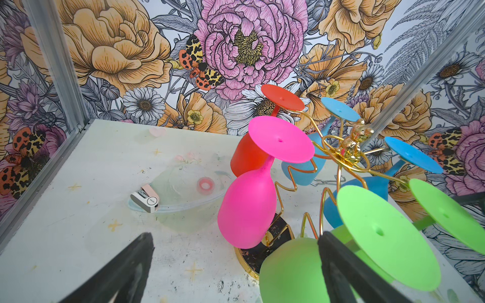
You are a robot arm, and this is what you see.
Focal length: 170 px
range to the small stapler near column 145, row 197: 39.1 cm
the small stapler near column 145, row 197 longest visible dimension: 6.1 cm
